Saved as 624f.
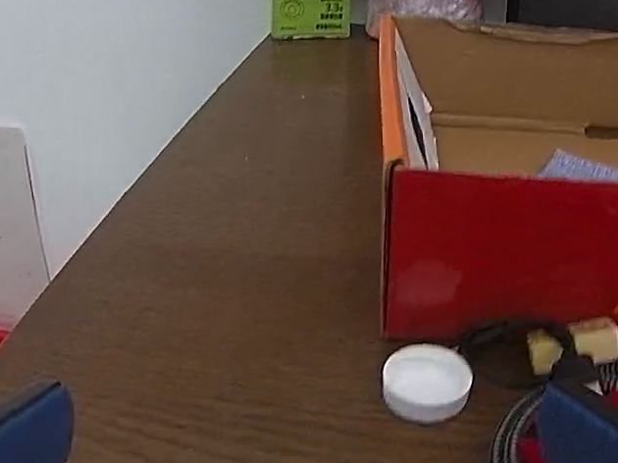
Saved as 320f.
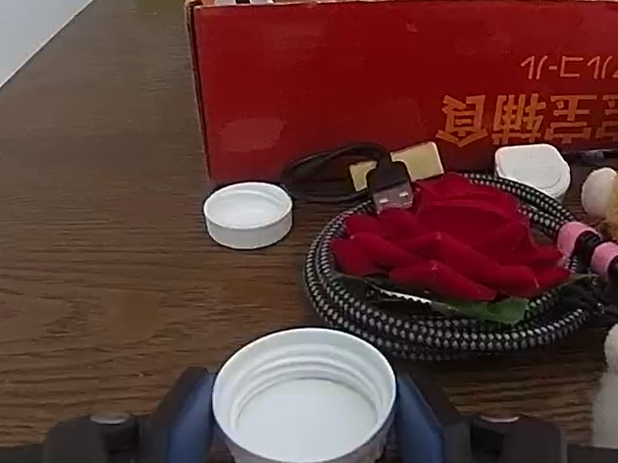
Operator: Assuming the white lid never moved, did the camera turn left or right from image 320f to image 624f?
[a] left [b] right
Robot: [a]
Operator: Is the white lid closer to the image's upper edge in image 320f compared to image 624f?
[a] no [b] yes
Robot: [b]
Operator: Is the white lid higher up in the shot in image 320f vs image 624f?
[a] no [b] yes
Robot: [b]
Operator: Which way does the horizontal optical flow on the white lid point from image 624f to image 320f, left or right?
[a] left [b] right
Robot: [a]
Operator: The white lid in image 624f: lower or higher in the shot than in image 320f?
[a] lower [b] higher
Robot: [a]
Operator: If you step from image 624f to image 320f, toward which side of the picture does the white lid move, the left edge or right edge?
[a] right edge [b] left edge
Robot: [b]
